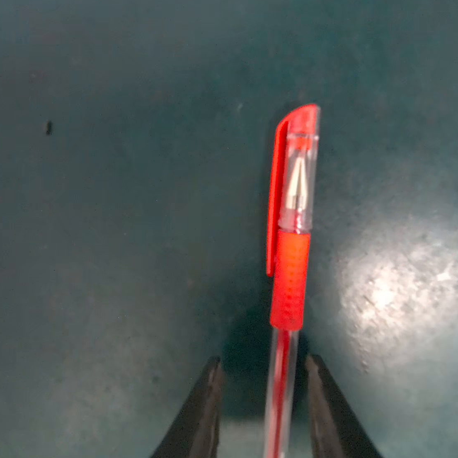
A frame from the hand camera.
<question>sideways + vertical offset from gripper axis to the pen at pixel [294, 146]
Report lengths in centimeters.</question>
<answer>right by 0.9; up by 6.8</answer>
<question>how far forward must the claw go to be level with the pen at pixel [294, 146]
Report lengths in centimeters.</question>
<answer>2.4</answer>
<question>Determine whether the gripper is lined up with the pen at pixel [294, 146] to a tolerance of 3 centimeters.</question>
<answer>No</answer>
